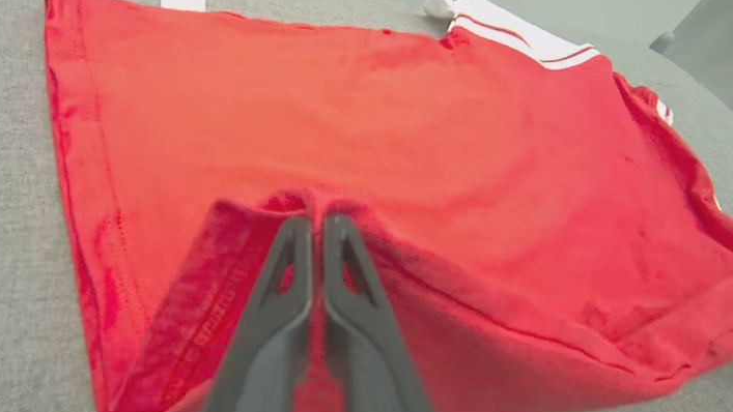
For pixel x=435, y=33 versus pixel x=214, y=137, closer to the camera is pixel x=214, y=137.
The distance between the lens and pixel x=478, y=108 is 33.8 centimeters.
The 3D distance between pixel x=214, y=137 and pixel x=321, y=71 comes to 9.2 centimeters.
A straight line from pixel x=660, y=136 to pixel x=196, y=179 would be 34.9 centimeters long.
In the comparison between pixel x=321, y=71 and pixel x=62, y=64, the closer to the camera is pixel x=62, y=64.
Out of pixel x=660, y=136 and pixel x=196, y=179, the one further from the camera is pixel x=660, y=136.
The real-world distance between pixel x=478, y=108 and pixel x=435, y=33 is approximately 9.8 centimeters.
